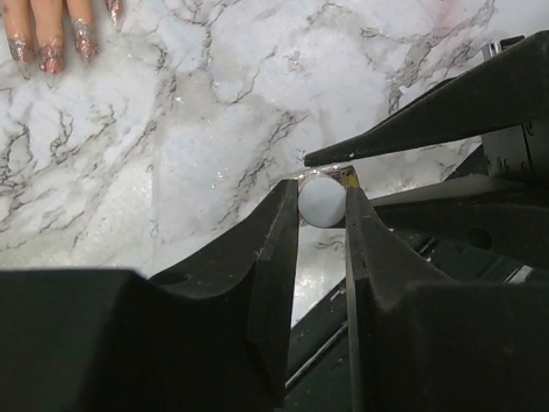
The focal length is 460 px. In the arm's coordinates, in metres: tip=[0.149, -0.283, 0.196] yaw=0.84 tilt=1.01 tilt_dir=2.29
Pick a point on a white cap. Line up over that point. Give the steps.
White cap: at (320, 194)
Spot straight below the gripper: (281, 198)
Error right in the image ≈ -0.001 m
Error up in the image ≈ 0.002 m
Image right, in the arm's axes = (cos(yaw), sin(yaw)) = (cos(0.84), sin(0.84)) = (0.667, 0.745)
Image up, in the arm's axes = (-sin(yaw), cos(yaw)) = (-0.745, 0.667)
Move = error right * image right + error up * image up = -0.001 * (0.667, 0.745) + 0.002 * (-0.745, 0.667) = (-0.002, 0.001) m
Goal = tip + move = (0.149, -0.283) + (-0.002, 0.001) = (0.147, -0.282) m
Length of the move = sqrt((-0.002)^2 + 0.001^2) = 0.002 m
Lined up before moving (within 0.02 m)? 0.002 < 0.02, so yes
